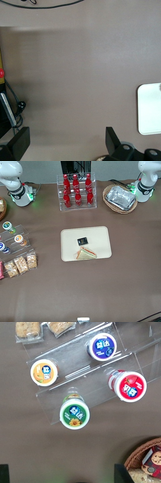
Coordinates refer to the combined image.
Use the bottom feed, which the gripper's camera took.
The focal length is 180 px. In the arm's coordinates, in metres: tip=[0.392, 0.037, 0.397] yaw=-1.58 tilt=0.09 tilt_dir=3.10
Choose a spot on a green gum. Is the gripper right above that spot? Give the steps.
Green gum: at (74, 414)
Going straight down, the gripper lands at: (69, 412)
Error right in the image ≈ 0.009 m
Error up in the image ≈ -0.005 m
Image right, in the arm's axes = (cos(yaw), sin(yaw)) = (cos(-1.58), sin(-1.58)) = (-0.009, -1.000)
Image up, in the arm's axes = (-sin(yaw), cos(yaw)) = (1.000, -0.009)
Move = error right · image right + error up · image up = 0.009 · (-0.009, -1.000) + (-0.005) · (1.000, -0.009) = (-0.005, -0.009) m
New position = tip + move = (0.392, 0.037) + (-0.005, -0.009) = (0.387, 0.028) m
Length of the move = √((-0.005)² + (-0.009)²) = 0.010 m
Lined up (within 0.02 m)? 0.010 < 0.02, so yes
